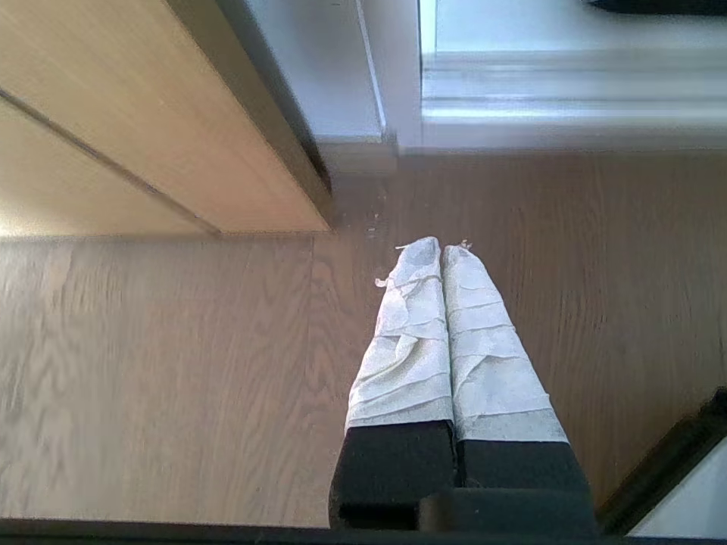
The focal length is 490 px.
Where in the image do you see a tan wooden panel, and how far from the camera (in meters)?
[94,136], 0.400 meters

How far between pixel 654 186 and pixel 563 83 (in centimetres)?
18.4

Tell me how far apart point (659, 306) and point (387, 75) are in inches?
17.14

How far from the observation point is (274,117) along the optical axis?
42.2 centimetres

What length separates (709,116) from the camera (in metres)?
0.571

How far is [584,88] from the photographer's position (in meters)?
0.596

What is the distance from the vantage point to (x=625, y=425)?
1.889ft

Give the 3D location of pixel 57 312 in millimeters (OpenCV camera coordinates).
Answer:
(-418, 55, 691)

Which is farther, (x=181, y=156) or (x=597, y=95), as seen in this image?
(x=597, y=95)

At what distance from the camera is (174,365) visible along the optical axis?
0.658 m

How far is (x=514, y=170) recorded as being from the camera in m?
0.656

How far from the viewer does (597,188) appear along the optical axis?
2.090 ft

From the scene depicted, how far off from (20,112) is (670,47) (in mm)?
688

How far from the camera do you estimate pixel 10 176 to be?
1.586 ft

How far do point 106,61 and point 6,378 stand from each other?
565 millimetres

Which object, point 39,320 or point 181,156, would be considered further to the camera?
point 39,320

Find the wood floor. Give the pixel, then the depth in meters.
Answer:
(132,378), 0.661 meters

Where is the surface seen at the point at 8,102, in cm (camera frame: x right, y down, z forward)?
(-24.9, -11.9, 35.8)

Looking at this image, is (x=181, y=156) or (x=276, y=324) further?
(x=276, y=324)
